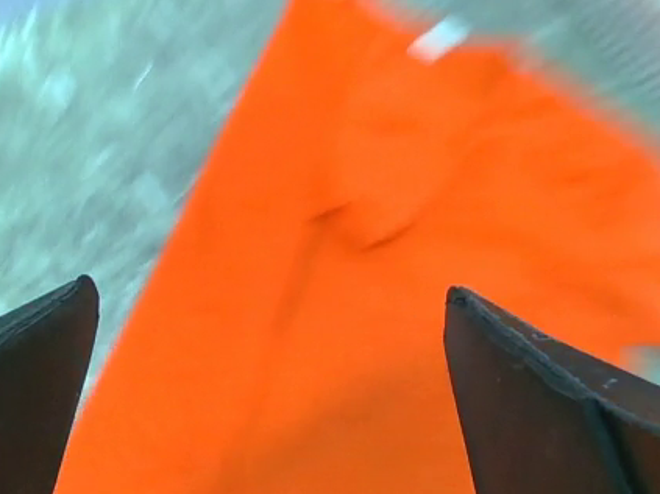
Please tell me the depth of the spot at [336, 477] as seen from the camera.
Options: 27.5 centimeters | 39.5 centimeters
39.5 centimeters
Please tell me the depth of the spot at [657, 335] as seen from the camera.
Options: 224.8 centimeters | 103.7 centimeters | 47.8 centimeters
47.8 centimeters
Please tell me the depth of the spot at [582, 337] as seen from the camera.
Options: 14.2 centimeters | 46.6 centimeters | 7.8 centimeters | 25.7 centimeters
46.6 centimeters
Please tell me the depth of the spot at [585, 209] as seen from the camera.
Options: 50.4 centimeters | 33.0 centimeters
50.4 centimeters
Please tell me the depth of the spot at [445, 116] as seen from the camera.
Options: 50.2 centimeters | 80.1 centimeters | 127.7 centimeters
50.2 centimeters
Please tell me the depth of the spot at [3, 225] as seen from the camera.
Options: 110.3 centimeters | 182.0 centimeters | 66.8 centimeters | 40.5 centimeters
40.5 centimeters
